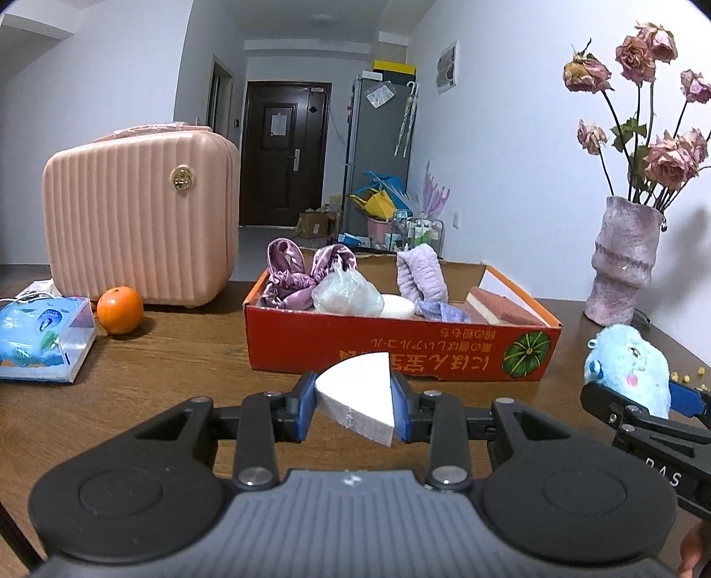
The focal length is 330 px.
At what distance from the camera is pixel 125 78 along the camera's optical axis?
5.938 ft

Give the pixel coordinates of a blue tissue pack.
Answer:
(42, 338)

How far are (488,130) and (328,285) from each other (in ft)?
5.078

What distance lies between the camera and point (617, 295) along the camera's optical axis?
0.478 metres

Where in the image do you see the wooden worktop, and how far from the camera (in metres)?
[178, 369], 0.303 metres

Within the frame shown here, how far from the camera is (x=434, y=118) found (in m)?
2.154

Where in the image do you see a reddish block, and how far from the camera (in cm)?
(498, 307), 33.9 cm

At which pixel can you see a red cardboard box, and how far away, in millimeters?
(400, 351), 314 millimeters

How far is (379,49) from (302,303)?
3.866 m

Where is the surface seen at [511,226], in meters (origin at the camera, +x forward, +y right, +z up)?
(1.270, 0.662, 0.301)

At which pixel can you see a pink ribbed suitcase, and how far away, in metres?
(142, 222), 0.358 metres

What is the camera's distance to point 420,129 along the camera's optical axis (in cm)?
251.0

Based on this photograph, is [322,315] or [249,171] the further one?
[249,171]

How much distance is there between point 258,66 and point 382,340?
4.918 metres

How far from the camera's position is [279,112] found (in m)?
4.072

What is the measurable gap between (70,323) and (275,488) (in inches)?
13.61

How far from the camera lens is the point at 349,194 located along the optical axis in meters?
2.898

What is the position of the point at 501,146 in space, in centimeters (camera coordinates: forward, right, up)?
(130.9, 67.4, 69.1)

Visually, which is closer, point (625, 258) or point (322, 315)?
point (322, 315)

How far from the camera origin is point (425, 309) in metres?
0.405

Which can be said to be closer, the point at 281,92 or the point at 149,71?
the point at 149,71

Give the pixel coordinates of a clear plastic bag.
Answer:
(347, 294)

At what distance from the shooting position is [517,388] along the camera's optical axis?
12.83 inches
